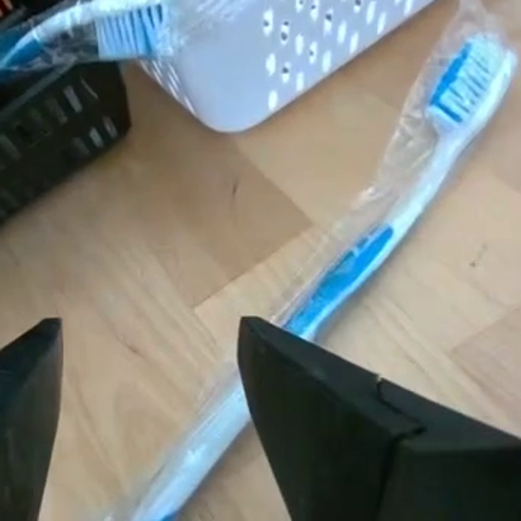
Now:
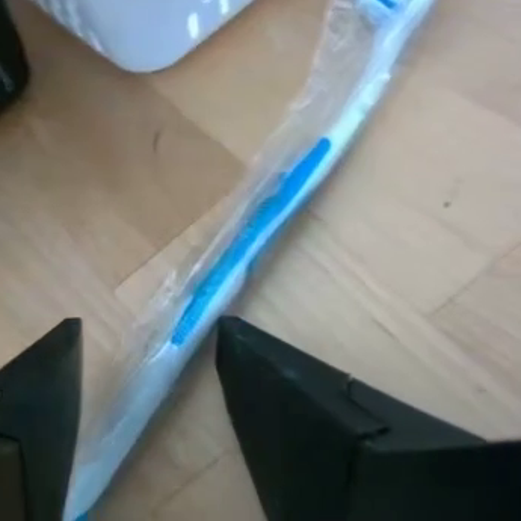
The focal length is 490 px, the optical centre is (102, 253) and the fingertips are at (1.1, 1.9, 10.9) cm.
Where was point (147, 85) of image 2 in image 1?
[229, 141]
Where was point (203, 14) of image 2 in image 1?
[281, 91]
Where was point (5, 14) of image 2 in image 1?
[120, 81]
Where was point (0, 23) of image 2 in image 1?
[116, 90]
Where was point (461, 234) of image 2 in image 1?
[483, 292]
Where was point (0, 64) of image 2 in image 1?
[110, 118]
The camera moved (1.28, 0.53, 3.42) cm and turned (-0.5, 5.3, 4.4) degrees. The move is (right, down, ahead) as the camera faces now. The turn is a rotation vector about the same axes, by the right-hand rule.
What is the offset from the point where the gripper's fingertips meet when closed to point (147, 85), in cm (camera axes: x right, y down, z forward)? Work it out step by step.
Match in image 1: (229, 141)
Lens distortion: small
Corrected for the turn = (229, 141) rotated by (0.5, -5.3, -4.4) degrees = (173, 131)
Shift in y = 131 - 85 = 46 px
Pixels from centre = 131 - 253 = -122 px
Depth = (focal length * move down - pixels from centre * move ahead) / shift = (490 * 0.53 - (-122) * 3.42) / 46 = (259.7 - (-417.24)) / 46 = 676.94 / 46 = 14.7 cm
Right of the camera = (x - centre x) * depth / focal length = (147 - 102) * 14.7 / 490 = 1.4 cm
Down from the camera = (y - centre y) * depth / focal length = (85 - 253) * 14.7 / 490 = -5.0 cm
From the fingertips = (right, down, depth) - fingertips = (1.4, -5.0, 14.7) - (1.1, 1.9, 10.9) = (0.3, -6.9, 3.8) cm
Between the fingers? no
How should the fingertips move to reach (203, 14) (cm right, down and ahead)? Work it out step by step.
Match in image 1: (281, 91)
Lens distortion: small
Corrected for the turn = (281, 91) rotated by (0.5, -5.3, -4.4) degrees = (219, 80)
Shift in y = 80 - 14 = 66 px
Pixels from centre = 80 - 253 = -173 px
Depth = (focal length * move down - pixels from centre * move ahead) / shift = (490 * 0.53 - (-173) * 3.42) / 66 = (259.7 - (-591.66)) / 66 = 851.36 / 66 = 12.9 cm
Right of the camera = (x - centre x) * depth / focal length = (203 - 102) * 12.9 / 490 = 2.7 cm
Down from the camera = (y - centre y) * depth / focal length = (14 - 253) * 12.9 / 490 = -6.3 cm
From the fingertips = (right, down, depth) - fingertips = (2.7, -6.3, 12.9) - (1.1, 1.9, 10.9) = (1.6, -8.2, 2.0) cm
Between the fingers? no
